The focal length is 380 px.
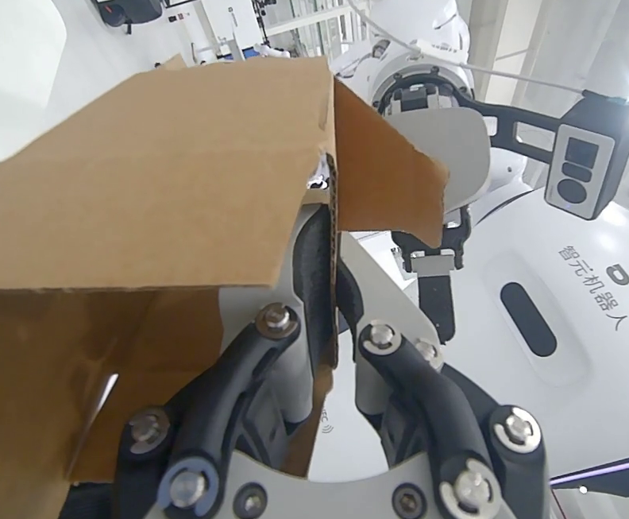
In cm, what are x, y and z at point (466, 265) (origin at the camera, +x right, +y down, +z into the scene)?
(15.2, 0.7, 37.6)

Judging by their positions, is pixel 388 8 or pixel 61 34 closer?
pixel 388 8

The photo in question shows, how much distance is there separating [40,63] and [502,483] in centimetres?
54.5

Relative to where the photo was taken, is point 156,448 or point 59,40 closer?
point 156,448

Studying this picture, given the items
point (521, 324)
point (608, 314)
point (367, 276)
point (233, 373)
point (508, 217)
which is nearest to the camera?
point (233, 373)

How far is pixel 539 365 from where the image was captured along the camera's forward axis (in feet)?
1.00

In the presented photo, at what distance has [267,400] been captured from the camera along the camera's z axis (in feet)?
0.28

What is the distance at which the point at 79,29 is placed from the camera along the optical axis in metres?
1.87

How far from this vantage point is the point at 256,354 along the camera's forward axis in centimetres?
8.6

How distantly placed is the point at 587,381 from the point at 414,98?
249 millimetres

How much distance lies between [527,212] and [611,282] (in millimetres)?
99

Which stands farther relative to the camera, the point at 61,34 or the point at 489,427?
the point at 61,34

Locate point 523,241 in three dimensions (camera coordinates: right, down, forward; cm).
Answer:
(19.3, -1.6, 34.0)

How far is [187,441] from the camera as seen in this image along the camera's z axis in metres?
0.07

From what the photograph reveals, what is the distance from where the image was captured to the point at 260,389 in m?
0.08

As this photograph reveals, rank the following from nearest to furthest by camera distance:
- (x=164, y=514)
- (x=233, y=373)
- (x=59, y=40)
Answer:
(x=164, y=514) < (x=233, y=373) < (x=59, y=40)

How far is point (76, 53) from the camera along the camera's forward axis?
179.2 centimetres

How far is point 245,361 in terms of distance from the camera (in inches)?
3.29

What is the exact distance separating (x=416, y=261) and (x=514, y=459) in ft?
0.57

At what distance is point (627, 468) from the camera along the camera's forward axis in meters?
0.28

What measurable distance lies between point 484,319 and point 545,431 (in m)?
0.10

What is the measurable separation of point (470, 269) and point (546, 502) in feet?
1.09

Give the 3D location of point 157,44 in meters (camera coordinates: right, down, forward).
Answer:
(-1.366, -1.855, 3.174)
